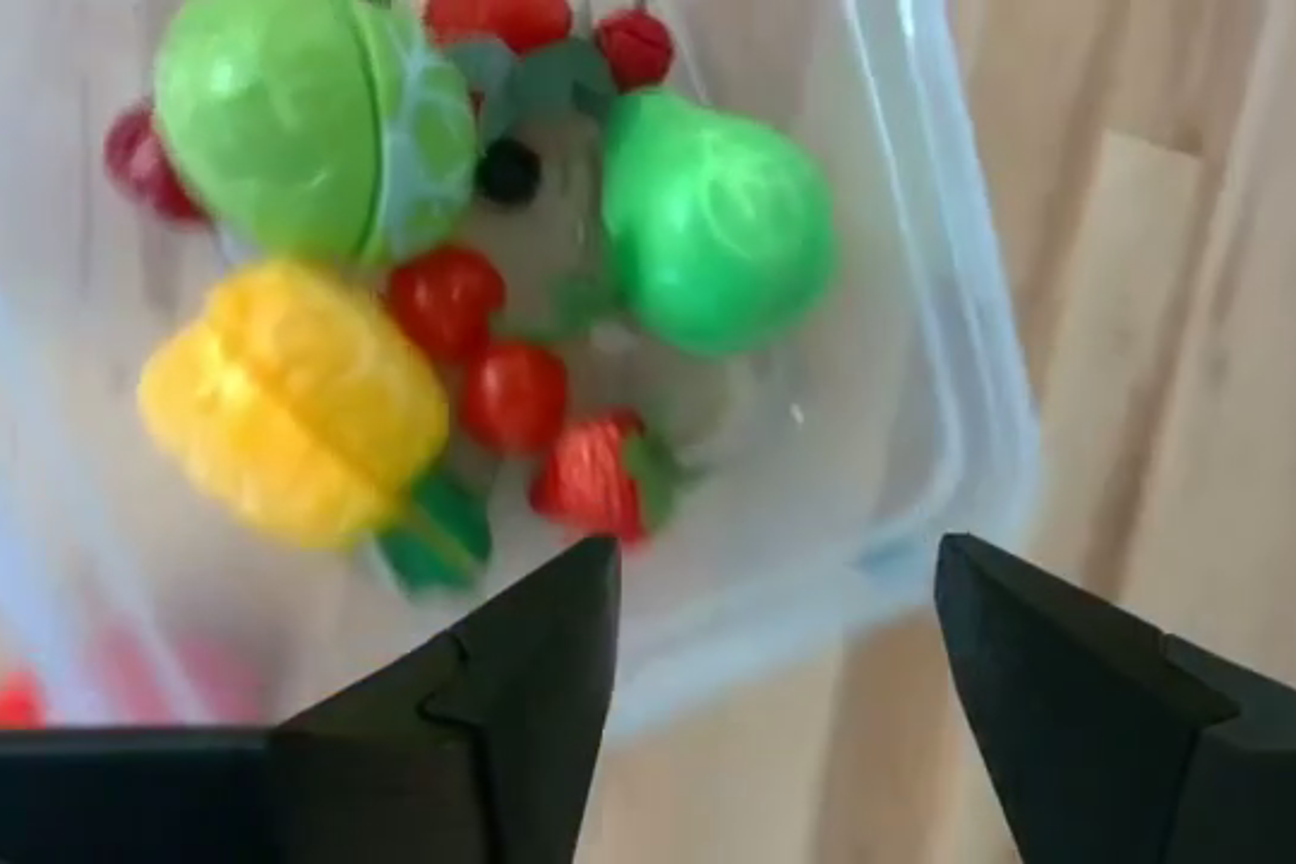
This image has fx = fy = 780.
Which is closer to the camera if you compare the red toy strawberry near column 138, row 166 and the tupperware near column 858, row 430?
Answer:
The red toy strawberry, it seems.
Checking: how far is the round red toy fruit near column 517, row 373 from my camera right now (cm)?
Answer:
Depth: 16.3 cm.
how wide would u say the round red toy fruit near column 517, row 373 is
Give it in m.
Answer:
I'd estimate 0.022 m.
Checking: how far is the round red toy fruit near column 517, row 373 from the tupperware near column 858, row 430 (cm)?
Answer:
I'd say 9.3 cm.
